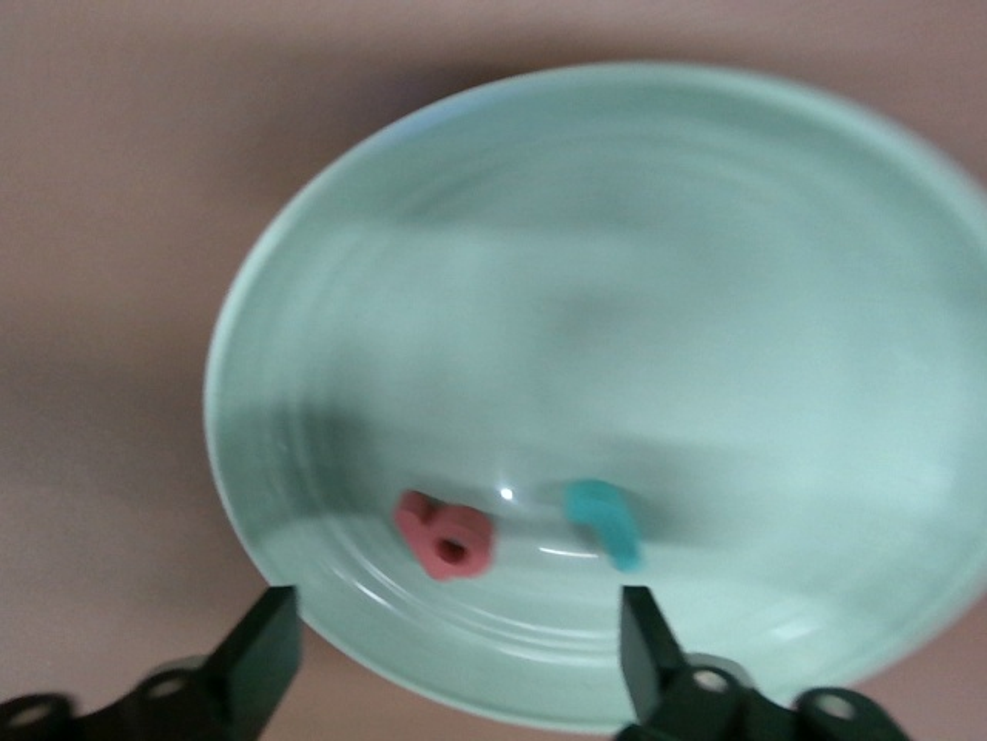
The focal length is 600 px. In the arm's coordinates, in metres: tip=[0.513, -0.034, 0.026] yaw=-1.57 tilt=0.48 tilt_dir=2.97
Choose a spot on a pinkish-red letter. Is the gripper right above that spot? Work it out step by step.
Pinkish-red letter: pixel (448, 536)
Going straight down, the gripper lands at: (469, 552)
Error right in the picture ≈ -0.006 m
Error up in the picture ≈ 0.005 m
Picture right, in the arm's axes = (cos(yaw), sin(yaw)) = (cos(-1.57), sin(-1.57)) = (0.001, -1.000)
Picture up, in the arm's axes = (-sin(yaw), cos(yaw)) = (1.000, 0.001)
Move = error right · picture right + error up · picture up = -0.006 · (0.001, -1.000) + 0.005 · (1.000, 0.001) = (0.005, 0.006) m
Target = tip + move = (0.513, -0.034) + (0.005, 0.006) = (0.518, -0.028) m
Distance to move = √(0.005² + 0.006²) = 0.008 m
Lined up (within 0.02 m)? 0.008 < 0.02, so yes
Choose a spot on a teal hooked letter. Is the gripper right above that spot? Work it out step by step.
Teal hooked letter: pixel (603, 522)
Going straight down, the gripper lands at: (469, 552)
Error right in the picture ≈ 0.039 m
Error up in the picture ≈ 0.013 m
Picture right, in the arm's axes = (cos(yaw), sin(yaw)) = (cos(-1.57), sin(-1.57)) = (0.001, -1.000)
Picture up, in the arm's axes = (-sin(yaw), cos(yaw)) = (1.000, 0.001)
Move = error right · picture right + error up · picture up = 0.039 · (0.001, -1.000) + 0.013 · (1.000, 0.001) = (0.013, -0.039) m
Target = tip + move = (0.513, -0.034) + (0.013, -0.039) = (0.526, -0.073) m
Distance to move = √(0.013² + (-0.039)²) = 0.041 m
Lined up (within 0.02 m)? 0.041 ≥ 0.02, so no
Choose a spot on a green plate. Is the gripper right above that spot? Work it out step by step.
Green plate: pixel (617, 249)
Going straight down, the gripper lands at: (469, 552)
Error right in the picture ≈ 0.036 m
Error up in the picture ≈ 0.092 m
Picture right, in the arm's axes = (cos(yaw), sin(yaw)) = (cos(-1.57), sin(-1.57)) = (0.001, -1.000)
Picture up, in the arm's axes = (-sin(yaw), cos(yaw)) = (1.000, 0.001)
Move = error right · picture right + error up · picture up = 0.036 · (0.001, -1.000) + 0.092 · (1.000, 0.001) = (0.092, -0.036) m
Target = tip + move = (0.513, -0.034) + (0.092, -0.036) = (0.605, -0.070) m
Distance to move = √(0.092² + (-0.036)²) = 0.099 m
Lined up (within 0.02 m)? 0.099 ≥ 0.02, so no
